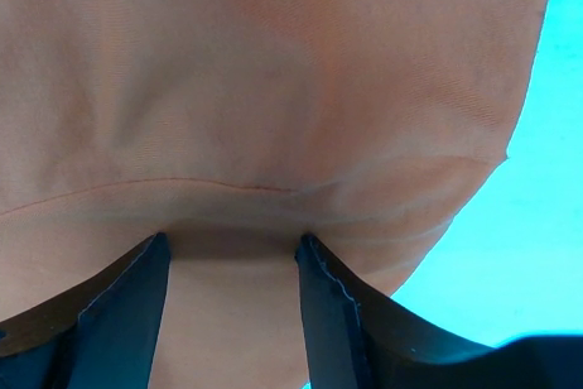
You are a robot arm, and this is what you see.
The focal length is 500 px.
Query: What advance is still needed to bring the fingertips level with the orange cloth at (230, 66)?
Result: Still 0.012 m.
